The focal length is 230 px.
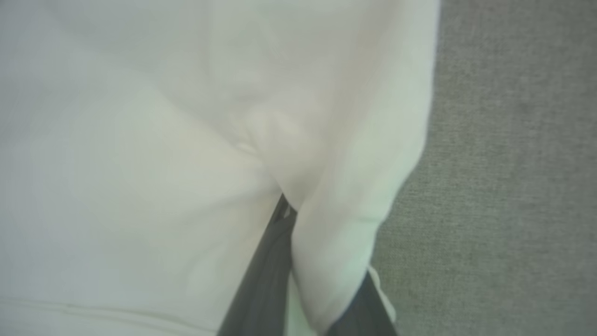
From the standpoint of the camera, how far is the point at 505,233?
9.4cm

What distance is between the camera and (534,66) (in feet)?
0.28

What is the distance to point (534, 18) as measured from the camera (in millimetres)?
83

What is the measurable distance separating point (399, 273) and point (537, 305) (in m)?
0.07

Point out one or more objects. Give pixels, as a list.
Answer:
- garment (140, 140)

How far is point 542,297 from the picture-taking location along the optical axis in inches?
3.82

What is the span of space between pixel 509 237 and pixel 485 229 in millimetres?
11

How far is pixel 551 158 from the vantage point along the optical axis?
3.50 inches

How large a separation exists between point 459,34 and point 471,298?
11.2cm

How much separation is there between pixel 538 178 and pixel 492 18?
0.217 ft

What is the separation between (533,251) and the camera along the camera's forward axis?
0.09 meters

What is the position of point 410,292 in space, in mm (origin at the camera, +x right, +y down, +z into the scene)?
(49, 55, 101)

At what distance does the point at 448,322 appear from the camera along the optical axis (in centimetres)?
10.2

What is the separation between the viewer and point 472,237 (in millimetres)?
96

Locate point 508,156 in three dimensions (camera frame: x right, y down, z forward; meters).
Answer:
(0.084, -0.005, 0.090)
